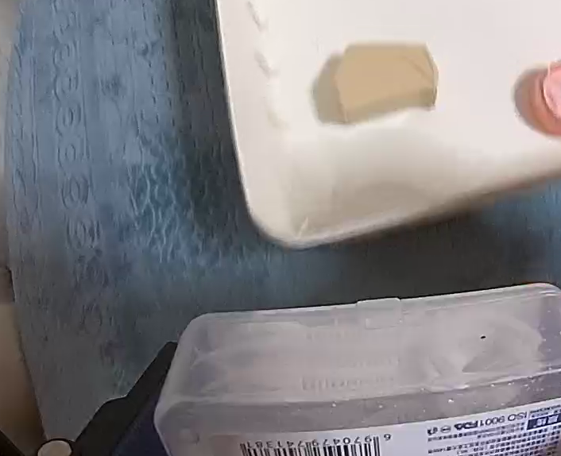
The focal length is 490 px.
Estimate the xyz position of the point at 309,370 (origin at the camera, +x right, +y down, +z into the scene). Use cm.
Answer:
(0.5, 2.7, 8.9)

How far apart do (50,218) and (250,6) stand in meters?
0.203

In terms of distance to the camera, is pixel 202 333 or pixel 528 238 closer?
pixel 202 333

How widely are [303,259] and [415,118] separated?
10.8cm

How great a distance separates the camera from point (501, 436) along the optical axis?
0.260 feet

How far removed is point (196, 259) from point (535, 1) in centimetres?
28.3

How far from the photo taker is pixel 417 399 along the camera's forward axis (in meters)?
0.078

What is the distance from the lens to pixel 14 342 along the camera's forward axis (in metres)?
0.330

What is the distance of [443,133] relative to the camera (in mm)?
276

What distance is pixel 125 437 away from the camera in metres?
0.083

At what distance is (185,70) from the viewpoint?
321 mm

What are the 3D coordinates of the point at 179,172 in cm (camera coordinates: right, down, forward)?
(-6.6, -3.5, 31.1)

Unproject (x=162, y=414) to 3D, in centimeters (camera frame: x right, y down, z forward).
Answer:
(-2.3, 3.4, 8.5)

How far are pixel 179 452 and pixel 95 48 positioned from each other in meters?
0.336

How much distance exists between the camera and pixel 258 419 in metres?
0.083

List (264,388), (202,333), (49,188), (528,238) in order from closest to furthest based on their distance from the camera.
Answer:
(264,388) < (202,333) < (528,238) < (49,188)

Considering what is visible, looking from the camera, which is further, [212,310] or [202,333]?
[212,310]

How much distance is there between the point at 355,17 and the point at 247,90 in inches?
4.41

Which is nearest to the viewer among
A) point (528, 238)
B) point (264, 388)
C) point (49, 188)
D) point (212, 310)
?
point (264, 388)

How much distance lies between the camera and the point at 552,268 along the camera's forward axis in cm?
25.1

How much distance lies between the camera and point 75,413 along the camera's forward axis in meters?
0.307

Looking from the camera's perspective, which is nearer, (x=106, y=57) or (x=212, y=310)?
(x=212, y=310)

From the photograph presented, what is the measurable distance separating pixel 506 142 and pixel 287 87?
141mm
